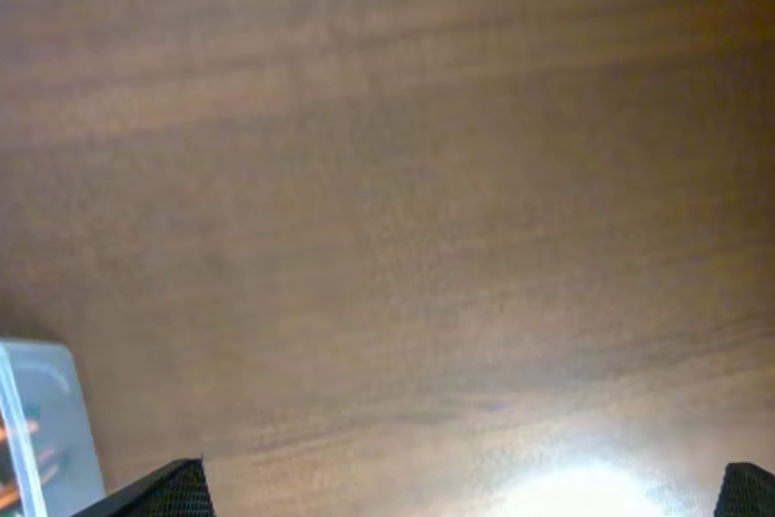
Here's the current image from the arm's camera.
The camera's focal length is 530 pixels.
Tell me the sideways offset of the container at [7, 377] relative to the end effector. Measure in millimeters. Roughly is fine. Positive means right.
-256
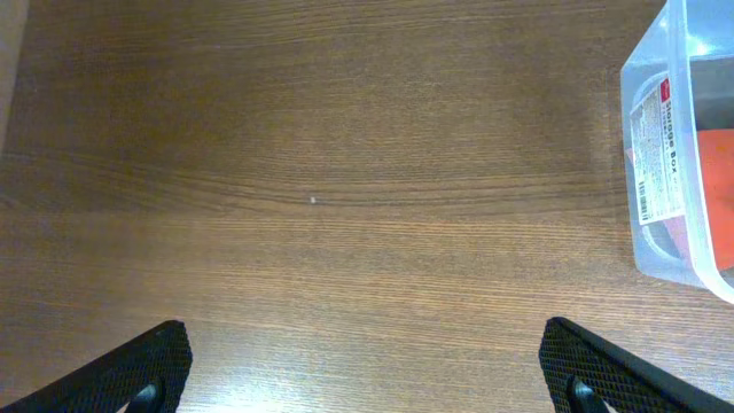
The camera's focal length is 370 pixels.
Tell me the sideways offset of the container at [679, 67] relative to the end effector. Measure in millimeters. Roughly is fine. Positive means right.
+165
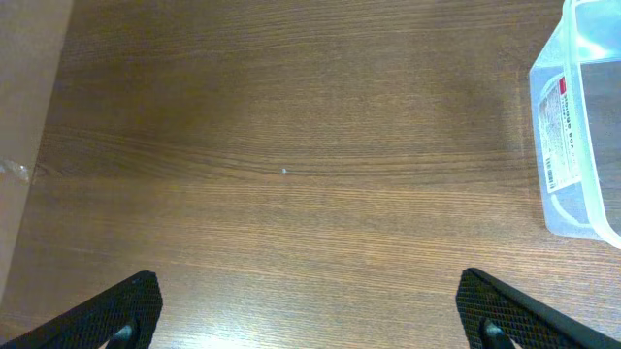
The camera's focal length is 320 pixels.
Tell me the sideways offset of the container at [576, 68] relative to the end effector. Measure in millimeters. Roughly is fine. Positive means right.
+154
